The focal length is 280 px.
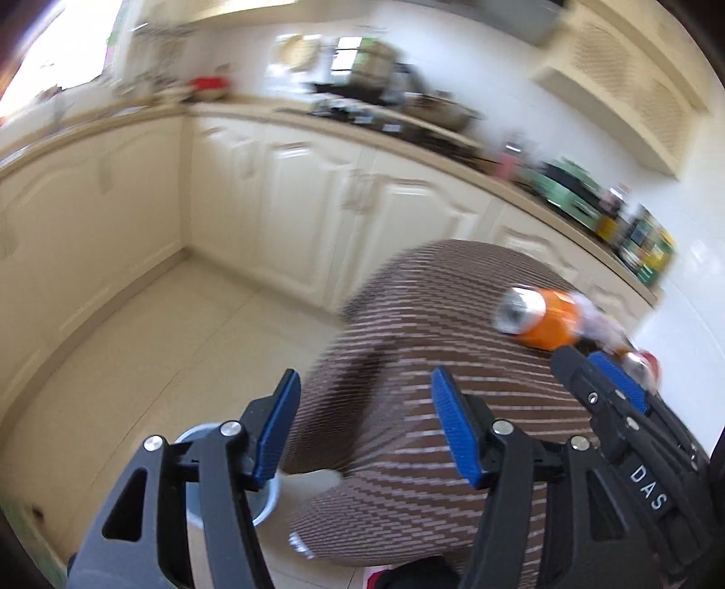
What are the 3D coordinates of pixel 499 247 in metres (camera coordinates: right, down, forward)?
(0.253, -0.104, 0.476)

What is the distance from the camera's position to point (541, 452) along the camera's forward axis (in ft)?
0.209

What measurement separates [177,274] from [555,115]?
6.461 ft

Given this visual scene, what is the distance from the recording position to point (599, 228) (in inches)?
32.31

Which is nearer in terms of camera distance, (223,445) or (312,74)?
(223,445)

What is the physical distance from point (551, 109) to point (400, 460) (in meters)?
1.461

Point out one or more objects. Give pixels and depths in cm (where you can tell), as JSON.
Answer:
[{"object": "brown dotted cloth", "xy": [408, 326], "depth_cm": 23.7}, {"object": "crumpled white tissue", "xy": [598, 321]}, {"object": "orange can", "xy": [543, 319], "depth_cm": 23.5}, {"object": "red can", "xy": [645, 362]}, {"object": "pale blue bin", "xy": [272, 503], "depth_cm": 42.0}]

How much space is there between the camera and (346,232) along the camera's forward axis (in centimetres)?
91.3

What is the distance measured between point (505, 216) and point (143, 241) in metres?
1.372

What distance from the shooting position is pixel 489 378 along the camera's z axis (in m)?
0.206

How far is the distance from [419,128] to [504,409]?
3.443 feet

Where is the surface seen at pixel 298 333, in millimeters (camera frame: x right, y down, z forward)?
(-271, 126, 1114)

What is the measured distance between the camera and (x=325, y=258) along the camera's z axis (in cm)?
99.6

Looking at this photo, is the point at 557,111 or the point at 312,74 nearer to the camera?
the point at 557,111

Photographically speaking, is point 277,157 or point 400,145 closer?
point 400,145

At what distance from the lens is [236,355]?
0.942m

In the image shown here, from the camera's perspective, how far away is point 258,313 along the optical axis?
44.48 inches

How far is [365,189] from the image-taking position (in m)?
0.809
